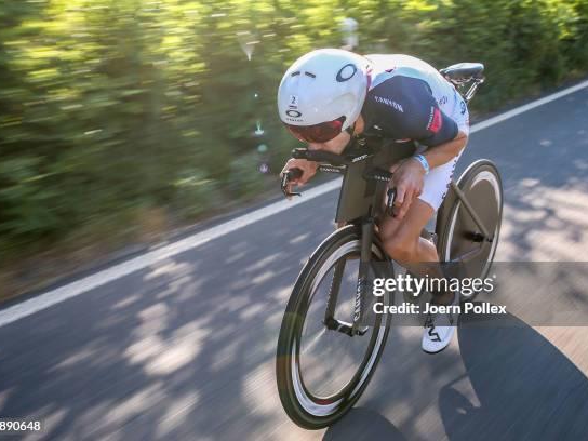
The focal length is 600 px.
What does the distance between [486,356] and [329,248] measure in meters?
1.29

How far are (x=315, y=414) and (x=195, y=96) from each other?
142 inches

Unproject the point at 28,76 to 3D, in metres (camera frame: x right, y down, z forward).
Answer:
(-1.88, -1.02, 4.27)

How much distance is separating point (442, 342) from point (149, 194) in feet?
9.57

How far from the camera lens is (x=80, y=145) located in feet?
15.1

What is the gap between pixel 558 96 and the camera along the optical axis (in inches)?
353

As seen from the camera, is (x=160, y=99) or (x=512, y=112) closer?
(x=160, y=99)

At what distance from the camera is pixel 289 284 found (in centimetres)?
393

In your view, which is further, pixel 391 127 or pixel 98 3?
pixel 98 3

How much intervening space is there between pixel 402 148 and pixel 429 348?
1.16 metres

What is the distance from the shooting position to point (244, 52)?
5.74 meters

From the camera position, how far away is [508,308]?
144 inches

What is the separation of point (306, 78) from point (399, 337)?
175 centimetres

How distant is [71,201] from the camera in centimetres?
459

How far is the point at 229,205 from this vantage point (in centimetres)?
530

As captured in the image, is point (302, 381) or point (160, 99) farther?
point (160, 99)

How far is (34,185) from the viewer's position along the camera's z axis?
171 inches

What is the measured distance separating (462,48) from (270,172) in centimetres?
394

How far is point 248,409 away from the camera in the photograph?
2.86 metres

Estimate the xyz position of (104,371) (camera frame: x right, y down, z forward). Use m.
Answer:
(-0.99, 0.79, 3.14)

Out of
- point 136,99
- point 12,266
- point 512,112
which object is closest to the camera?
point 12,266

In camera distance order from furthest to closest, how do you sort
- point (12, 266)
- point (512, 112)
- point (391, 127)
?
point (512, 112), point (12, 266), point (391, 127)

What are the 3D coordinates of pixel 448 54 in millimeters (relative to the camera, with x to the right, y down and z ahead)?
(2094, -2255, 8118)
